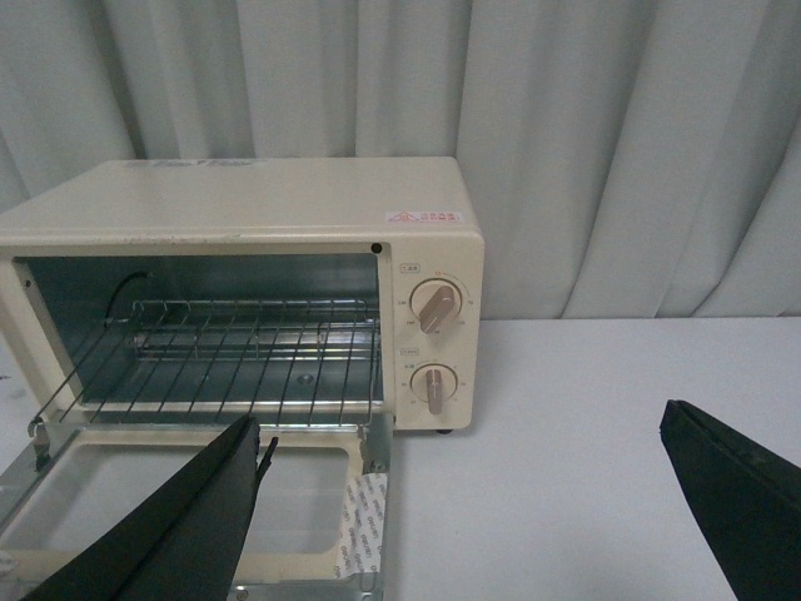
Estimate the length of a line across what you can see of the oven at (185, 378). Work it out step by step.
Physical span: about 35.3 cm
Edges: (25, 378), (472, 378)
Apparent span = 472 - 25 = 447 px
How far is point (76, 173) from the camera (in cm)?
50.4
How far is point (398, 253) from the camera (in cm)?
33.9
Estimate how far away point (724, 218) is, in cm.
53.7
